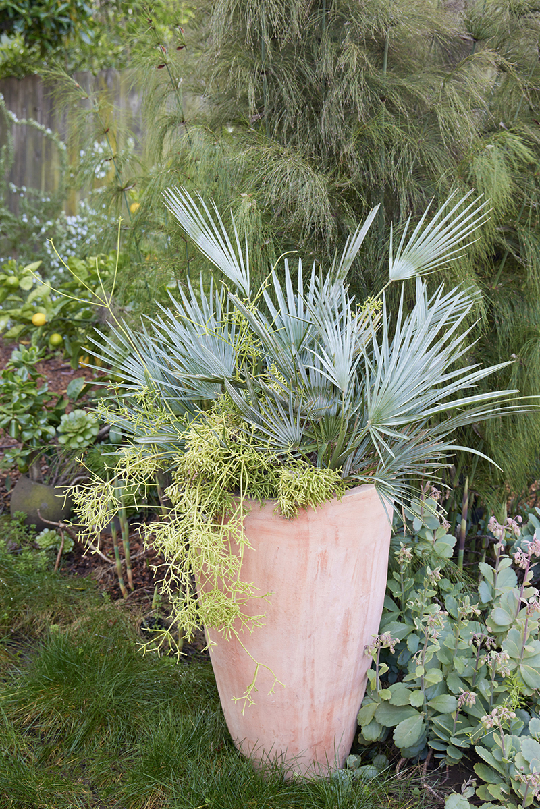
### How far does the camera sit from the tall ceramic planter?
About 2.04 m.

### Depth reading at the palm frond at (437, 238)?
Looks like 2.06 m.

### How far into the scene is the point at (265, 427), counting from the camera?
Maybe 2.09 m.

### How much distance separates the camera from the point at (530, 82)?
Roughly 2.52 m from the viewpoint.

